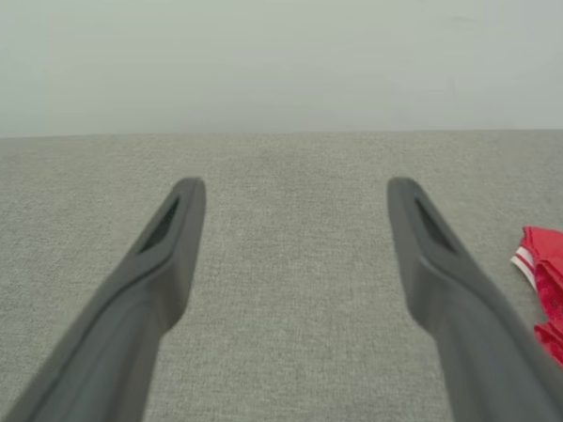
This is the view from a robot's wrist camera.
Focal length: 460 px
(1) Under 8.6 inches from the camera, the spot at [407, 207]?
a: No
b: Yes
Solution: b
(2) Along the viewing direction, how far away is the spot at [127, 35]?
a: 43.8 inches
b: 25.2 inches
Solution: b
(3) What's the front-to-back distance from the spot at [222, 357] to the spot at [452, 101], relative to the camera?
a: 10.1 inches
b: 14.6 inches
c: 21.1 inches
Solution: b
(4) How much distance separates the camera from the spot at [528, 188]?
a: 76.7 inches
b: 14.6 inches
c: 25.4 inches
d: 44.1 inches
Solution: b
(5) How far does the camera sit from the spot at [13, 184]?
a: 9.5 inches
b: 16.9 inches
Solution: b
(6) the spot at [175, 170] further than 30 inches from cam
a: No
b: Yes
Solution: a
(7) The spot at [528, 188] from the spot at [175, 170], distance?
a: 12.1 inches
b: 5.9 inches
c: 2.9 inches
d: 1.4 inches
Solution: a
